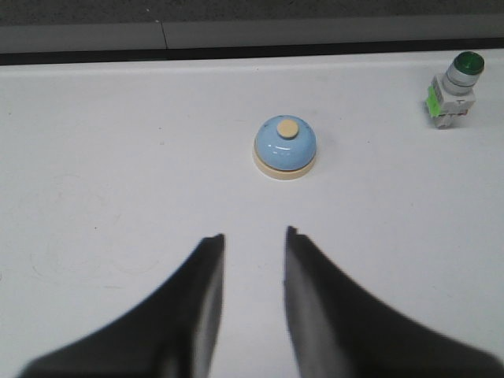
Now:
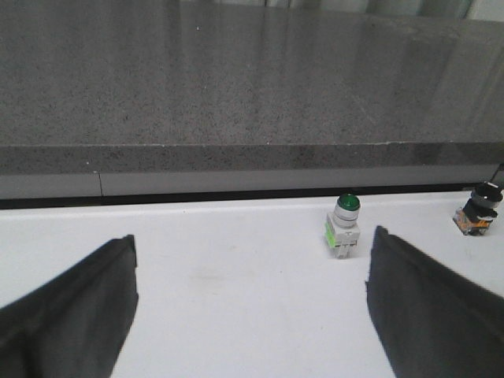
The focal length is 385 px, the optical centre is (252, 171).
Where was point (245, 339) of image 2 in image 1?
[328, 213]
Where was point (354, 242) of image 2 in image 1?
[464, 112]
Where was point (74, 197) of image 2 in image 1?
[137, 50]
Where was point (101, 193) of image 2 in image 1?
[166, 45]
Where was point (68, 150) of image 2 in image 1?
out of view
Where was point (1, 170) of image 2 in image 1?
[56, 19]
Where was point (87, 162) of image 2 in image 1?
[147, 9]
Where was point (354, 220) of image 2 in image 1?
[471, 87]
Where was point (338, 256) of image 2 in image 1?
[439, 125]
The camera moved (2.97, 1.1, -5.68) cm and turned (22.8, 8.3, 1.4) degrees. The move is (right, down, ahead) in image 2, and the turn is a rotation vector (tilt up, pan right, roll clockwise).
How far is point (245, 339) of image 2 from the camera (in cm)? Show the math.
Same point in image 1: (328, 213)
Lens distortion: small
With the camera's turn undone = (328, 213) rotated by (-22.8, -8.3, -1.4) degrees = (280, 381)
Disparity in y = 381 − 339 = 42 px
Pixels from centre = 381 − 171 = 210 px
Depth = (focal length × move down − pixels from centre × move ahead) ÷ disparity = (385 × 1.1 − 210 × (-5.68)) ÷ 42 = (423.5 − (-1192.8)) ÷ 42 = 1616.3 ÷ 42 = 38.5 cm
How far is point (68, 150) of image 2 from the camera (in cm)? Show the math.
Same point in image 1: out of view, so can't triangulate
Depth ≈ 44.2 cm
